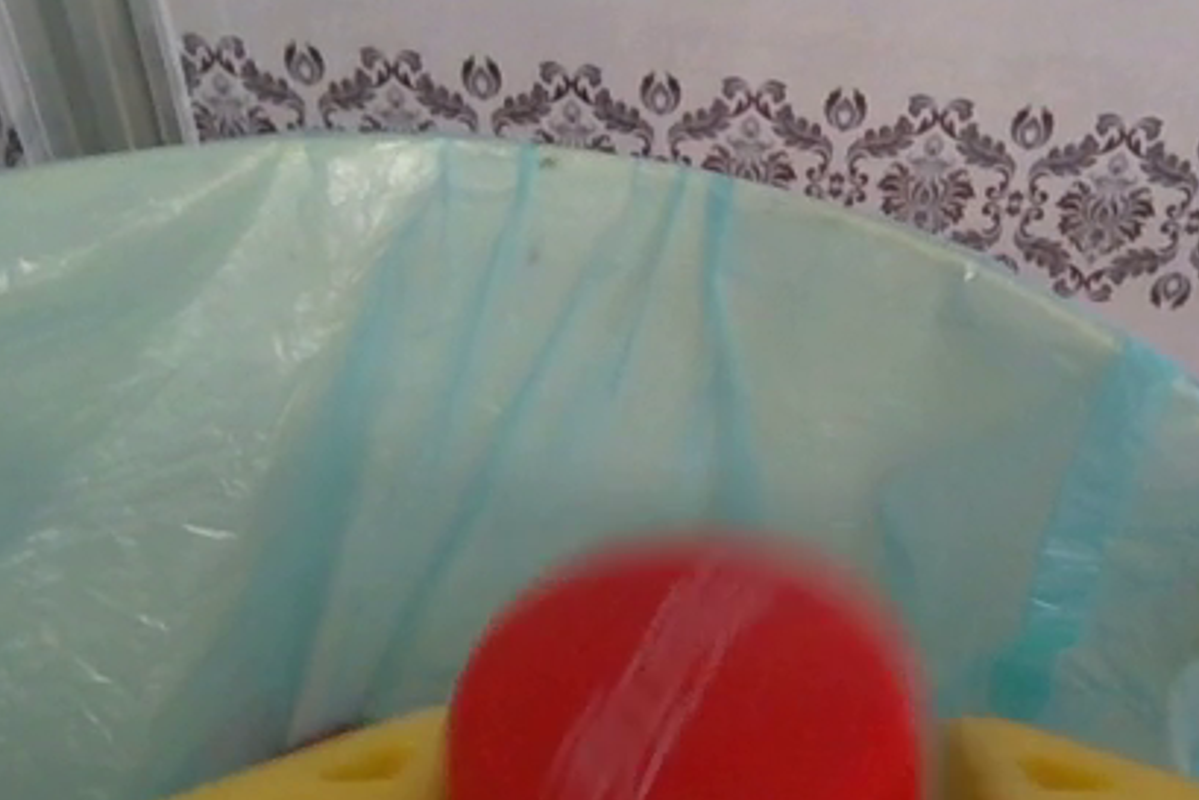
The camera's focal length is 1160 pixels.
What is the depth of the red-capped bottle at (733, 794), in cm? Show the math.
True size: about 3.1 cm
Endpoints: (449, 794), (921, 794)
Apparent size = 921 - 449 = 472 px
Depth = focal length * true size / apparent size = 1160 * 3.1 / 472 = 7.6 cm
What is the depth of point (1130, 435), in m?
0.154
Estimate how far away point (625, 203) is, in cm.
18.5
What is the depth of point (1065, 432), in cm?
16.2
